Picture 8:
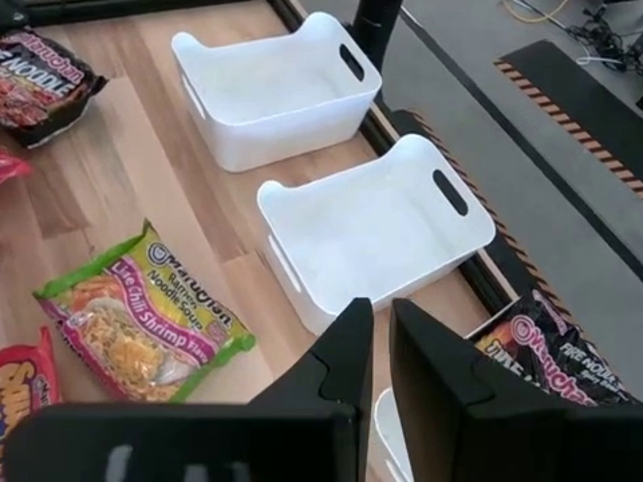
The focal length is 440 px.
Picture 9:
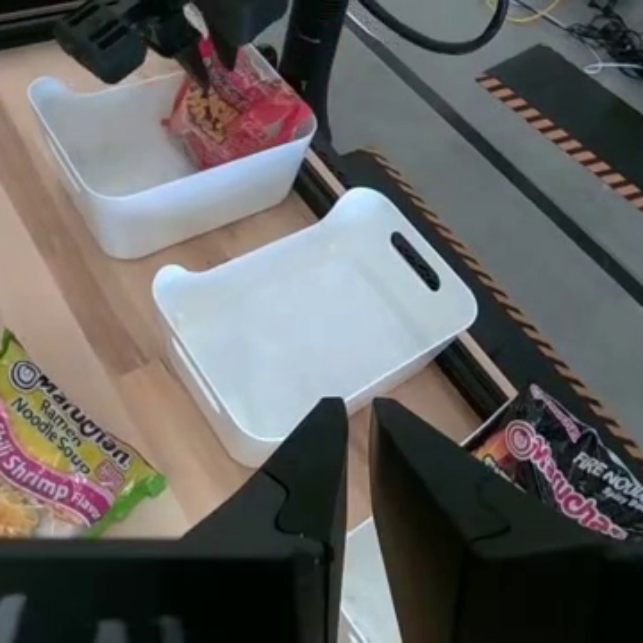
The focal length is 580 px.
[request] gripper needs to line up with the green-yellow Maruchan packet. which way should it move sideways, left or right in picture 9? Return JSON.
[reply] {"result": "left"}
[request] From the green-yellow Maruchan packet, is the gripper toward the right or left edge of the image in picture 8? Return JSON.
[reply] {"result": "right"}
